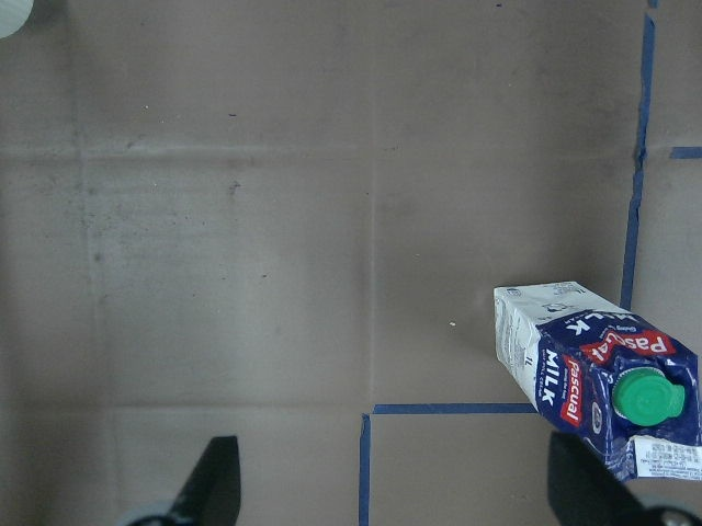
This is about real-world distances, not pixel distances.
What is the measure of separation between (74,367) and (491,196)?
1.366 ft

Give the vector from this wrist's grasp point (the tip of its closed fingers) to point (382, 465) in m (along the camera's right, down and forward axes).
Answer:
(0.017, 0.138, 0.337)

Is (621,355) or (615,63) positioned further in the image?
(615,63)

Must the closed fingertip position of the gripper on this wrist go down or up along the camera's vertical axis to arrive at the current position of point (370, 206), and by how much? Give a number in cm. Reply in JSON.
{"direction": "up", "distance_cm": 10.9}

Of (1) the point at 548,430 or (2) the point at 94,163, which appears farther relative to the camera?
(1) the point at 548,430

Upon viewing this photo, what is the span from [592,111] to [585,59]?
1.71 inches

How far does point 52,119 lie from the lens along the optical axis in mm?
436

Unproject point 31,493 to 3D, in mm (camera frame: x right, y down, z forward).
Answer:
(-319, 227, 502)

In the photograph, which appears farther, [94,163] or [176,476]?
[176,476]

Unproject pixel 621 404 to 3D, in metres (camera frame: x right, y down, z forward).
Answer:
(0.151, 0.079, 0.285)

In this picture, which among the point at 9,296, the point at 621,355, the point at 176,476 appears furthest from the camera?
the point at 176,476

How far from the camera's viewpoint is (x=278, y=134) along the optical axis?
440mm

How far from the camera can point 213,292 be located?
465mm

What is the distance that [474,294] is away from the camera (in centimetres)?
46.7

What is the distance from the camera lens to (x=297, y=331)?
0.472 m

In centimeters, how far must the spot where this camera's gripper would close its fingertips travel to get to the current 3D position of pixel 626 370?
19.4

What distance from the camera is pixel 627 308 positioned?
471mm

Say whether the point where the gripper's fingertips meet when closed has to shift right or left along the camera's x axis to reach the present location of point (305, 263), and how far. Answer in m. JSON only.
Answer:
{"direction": "left", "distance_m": 0.055}

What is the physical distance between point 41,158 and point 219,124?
0.160 metres

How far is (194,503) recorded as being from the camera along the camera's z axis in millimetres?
111

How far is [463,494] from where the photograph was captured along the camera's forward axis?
50.5 centimetres

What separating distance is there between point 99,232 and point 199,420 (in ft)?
0.648

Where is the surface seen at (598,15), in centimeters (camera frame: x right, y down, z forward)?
(20.6, -20.9, 42.4)

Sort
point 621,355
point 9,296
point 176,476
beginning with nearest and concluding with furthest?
point 621,355
point 9,296
point 176,476

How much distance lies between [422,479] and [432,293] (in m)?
0.189

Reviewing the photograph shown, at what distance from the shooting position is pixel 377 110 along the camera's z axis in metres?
0.437

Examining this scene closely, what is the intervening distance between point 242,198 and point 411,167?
0.151 metres
